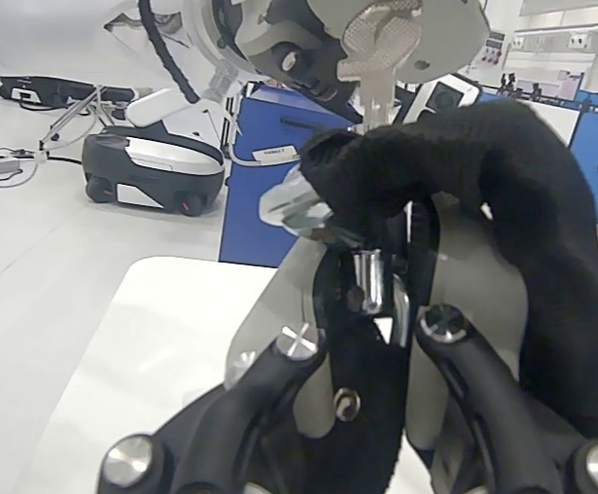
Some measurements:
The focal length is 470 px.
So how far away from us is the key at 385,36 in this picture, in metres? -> approx. 0.142m
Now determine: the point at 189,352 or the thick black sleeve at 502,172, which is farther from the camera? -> the point at 189,352
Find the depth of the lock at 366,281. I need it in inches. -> approx. 4.2in
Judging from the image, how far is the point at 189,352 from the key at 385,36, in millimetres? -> approx. 458mm
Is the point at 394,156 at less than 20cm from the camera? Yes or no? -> yes
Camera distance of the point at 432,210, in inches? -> approx. 3.8in
